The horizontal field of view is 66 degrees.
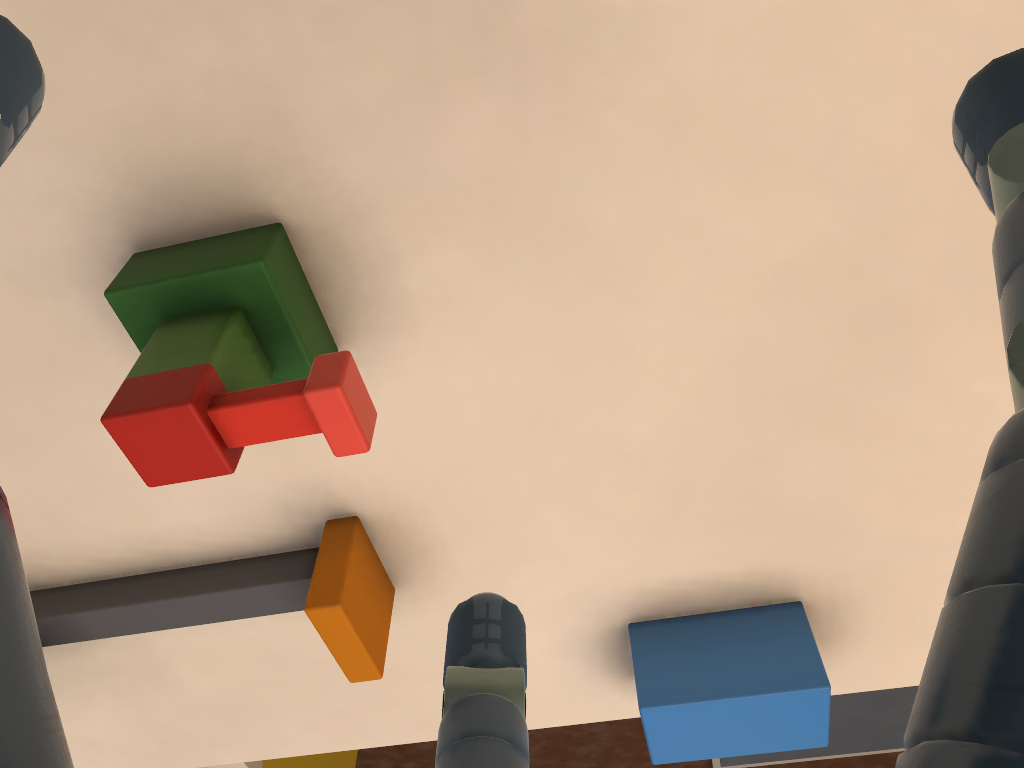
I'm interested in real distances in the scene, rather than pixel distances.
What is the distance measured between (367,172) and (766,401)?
22.2 centimetres

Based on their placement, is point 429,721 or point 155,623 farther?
point 429,721

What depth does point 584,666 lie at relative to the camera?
543 millimetres

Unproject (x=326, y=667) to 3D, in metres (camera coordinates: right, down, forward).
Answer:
(-0.127, 0.195, 0.544)

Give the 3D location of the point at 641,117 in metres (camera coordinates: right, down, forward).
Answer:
(0.050, -0.104, 0.308)

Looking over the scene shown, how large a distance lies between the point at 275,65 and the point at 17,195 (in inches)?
5.04

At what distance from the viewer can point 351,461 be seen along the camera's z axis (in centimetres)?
42.3

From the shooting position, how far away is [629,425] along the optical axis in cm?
40.7

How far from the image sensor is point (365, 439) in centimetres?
28.0

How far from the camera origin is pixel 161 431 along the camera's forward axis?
0.280 meters

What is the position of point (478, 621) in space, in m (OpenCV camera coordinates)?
(-0.007, 0.053, 0.176)

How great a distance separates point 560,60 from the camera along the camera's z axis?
295mm

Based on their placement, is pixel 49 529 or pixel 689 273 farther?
pixel 49 529

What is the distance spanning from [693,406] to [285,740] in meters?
0.426

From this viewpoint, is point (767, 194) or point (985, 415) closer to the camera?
point (767, 194)

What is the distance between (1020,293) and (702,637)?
0.449 meters

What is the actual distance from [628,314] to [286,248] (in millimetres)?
154

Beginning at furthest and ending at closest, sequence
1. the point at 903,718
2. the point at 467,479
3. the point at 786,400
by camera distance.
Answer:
1. the point at 903,718
2. the point at 467,479
3. the point at 786,400

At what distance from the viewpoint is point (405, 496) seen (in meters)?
0.440

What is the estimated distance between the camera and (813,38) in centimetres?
29.0

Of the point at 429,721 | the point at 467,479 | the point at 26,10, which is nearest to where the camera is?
the point at 26,10

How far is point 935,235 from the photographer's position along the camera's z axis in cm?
34.0

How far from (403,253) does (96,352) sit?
0.161 m
